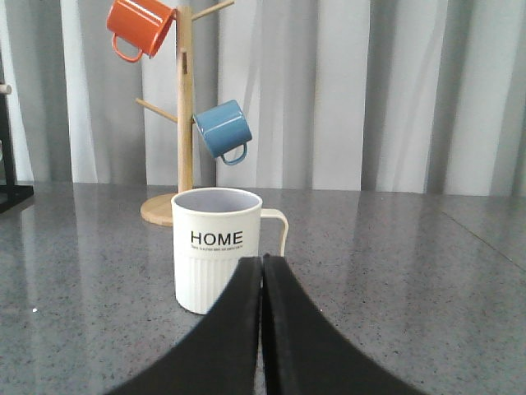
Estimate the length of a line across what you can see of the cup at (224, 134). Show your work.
Physical span ≈ 6.7 cm
Opposite edges: (205, 143), (248, 125)
Apparent span = √((248 − 205)² + (143 − 125)²) = 47 px
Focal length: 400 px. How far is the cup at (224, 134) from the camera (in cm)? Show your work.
Depth = focal length × physical span / apparent span = 400 × 6.7 / 47 = 57.0 cm
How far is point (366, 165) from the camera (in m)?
0.793
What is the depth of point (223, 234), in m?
0.341
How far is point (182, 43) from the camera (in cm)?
55.6
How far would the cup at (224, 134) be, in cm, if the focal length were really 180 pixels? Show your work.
Depth = focal length × physical span / apparent span = 180 × 6.7 / 47 = 25.7 cm
